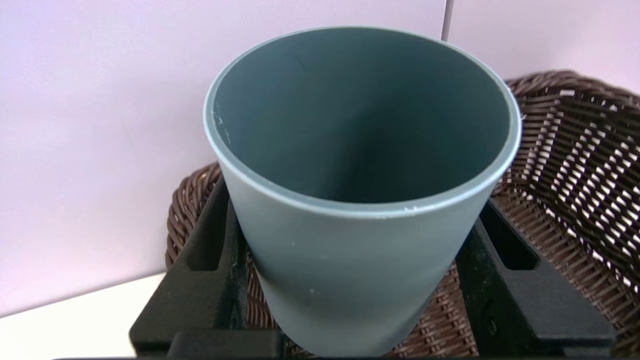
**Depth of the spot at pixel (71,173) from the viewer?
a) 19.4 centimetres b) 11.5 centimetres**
a

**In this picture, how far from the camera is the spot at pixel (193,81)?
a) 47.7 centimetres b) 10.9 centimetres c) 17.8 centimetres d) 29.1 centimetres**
c

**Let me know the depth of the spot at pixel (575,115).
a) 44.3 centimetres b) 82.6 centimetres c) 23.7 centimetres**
c

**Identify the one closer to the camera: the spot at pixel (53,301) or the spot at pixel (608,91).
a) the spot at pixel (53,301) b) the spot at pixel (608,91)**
b

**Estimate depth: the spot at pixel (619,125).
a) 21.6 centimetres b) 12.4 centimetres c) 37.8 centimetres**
a

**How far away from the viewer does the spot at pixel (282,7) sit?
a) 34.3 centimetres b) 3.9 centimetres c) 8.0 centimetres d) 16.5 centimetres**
d

